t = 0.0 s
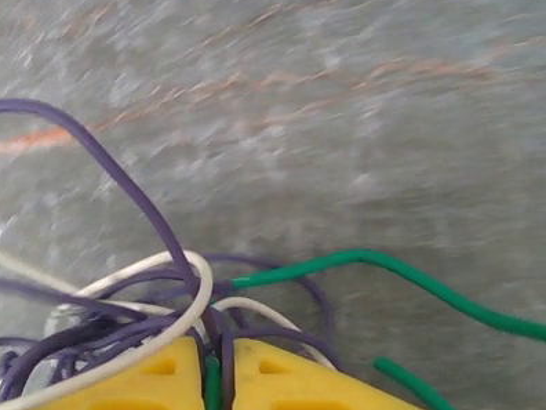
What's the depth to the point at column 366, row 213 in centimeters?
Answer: 13.6 cm
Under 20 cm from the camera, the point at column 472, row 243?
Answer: yes
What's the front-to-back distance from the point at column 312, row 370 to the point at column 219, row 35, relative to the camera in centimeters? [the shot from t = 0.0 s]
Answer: 6.4 cm
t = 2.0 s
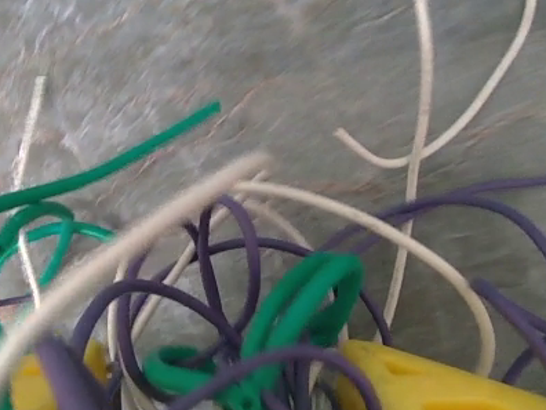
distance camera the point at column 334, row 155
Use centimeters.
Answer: 12.4 cm
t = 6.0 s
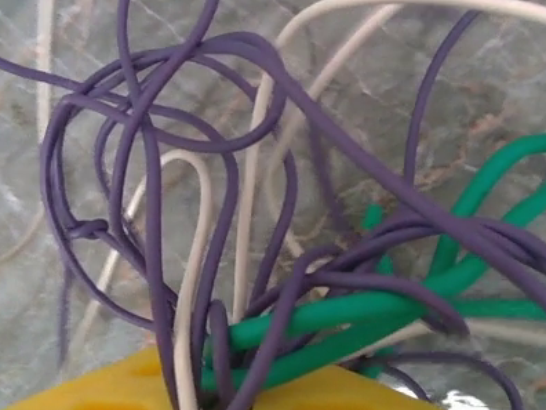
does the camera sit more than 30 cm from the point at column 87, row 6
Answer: no
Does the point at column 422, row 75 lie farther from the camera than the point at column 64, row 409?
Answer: yes
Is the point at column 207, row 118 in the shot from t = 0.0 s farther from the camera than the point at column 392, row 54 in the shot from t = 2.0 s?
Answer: yes
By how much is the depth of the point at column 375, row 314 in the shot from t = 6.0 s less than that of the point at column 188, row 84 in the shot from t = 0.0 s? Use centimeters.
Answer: 8.1 cm
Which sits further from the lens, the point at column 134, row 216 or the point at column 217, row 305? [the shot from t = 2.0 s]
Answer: the point at column 134, row 216
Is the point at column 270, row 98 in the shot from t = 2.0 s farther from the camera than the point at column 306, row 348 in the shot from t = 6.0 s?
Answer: yes
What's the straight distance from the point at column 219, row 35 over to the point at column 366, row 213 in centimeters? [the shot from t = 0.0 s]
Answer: 6.2 cm
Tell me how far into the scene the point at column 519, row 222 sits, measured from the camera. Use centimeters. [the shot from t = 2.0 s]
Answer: 11.4 cm
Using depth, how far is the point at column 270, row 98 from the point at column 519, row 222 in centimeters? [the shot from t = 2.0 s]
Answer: 5.9 cm
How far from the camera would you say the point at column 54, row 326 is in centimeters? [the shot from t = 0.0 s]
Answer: 15.2 cm
